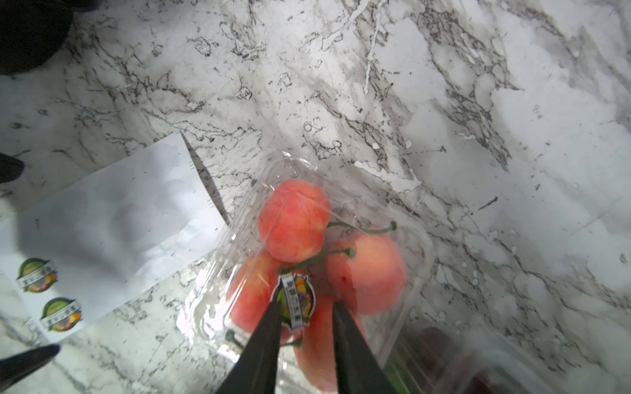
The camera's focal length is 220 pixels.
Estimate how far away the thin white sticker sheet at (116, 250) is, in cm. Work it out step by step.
Physical size ≈ 7.7 cm
Edges: (79, 181), (139, 294)
Size in the image = √((139 - 79)² + (294 - 181)²) = 128 px
Depth = focal length · physical size / size in the image = 220 · 7.7 / 128 = 13.2 cm
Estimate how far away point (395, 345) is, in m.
0.150
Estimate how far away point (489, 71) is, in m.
0.167
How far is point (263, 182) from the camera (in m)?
0.149
